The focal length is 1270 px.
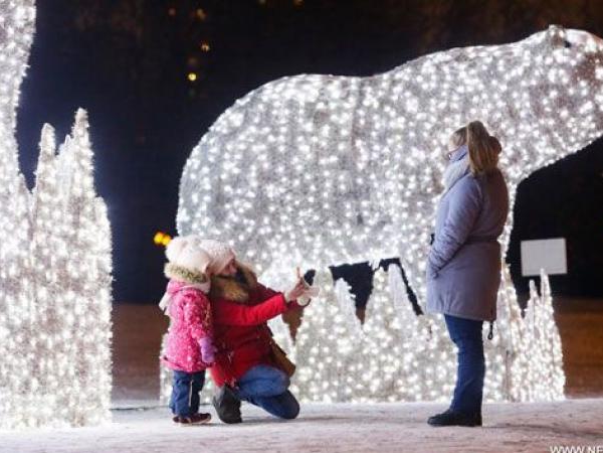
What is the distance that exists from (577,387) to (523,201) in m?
13.1

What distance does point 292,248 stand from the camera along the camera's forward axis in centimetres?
1021

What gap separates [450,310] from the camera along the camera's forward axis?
21.9ft

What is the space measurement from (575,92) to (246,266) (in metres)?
3.86

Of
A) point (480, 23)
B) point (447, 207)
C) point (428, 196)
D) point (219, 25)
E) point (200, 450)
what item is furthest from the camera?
point (219, 25)

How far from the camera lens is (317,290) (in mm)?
7273

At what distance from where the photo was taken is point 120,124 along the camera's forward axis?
973 inches

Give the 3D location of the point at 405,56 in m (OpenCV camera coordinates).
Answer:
(1.67, -2.73, 20.46)

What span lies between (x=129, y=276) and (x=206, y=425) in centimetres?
1876

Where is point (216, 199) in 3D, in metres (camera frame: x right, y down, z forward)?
(-0.68, -0.21, 10.16)

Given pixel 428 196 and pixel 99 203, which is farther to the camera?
pixel 428 196

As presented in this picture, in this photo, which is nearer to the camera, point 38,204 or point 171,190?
point 38,204

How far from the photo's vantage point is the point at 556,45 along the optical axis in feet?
33.7

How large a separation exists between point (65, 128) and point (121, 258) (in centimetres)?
333

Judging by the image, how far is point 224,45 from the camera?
22.7 m

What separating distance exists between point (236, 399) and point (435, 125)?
3.59 meters

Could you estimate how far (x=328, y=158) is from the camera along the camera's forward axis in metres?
10.2

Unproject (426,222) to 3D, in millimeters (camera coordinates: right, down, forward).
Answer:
(992, -28, 10081)

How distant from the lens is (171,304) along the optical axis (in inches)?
294

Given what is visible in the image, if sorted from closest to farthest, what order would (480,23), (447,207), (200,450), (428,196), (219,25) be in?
(200,450) → (447,207) → (428,196) → (480,23) → (219,25)

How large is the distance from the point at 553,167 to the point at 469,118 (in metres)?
15.4

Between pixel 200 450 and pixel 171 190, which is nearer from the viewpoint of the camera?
pixel 200 450

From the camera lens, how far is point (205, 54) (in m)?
23.0
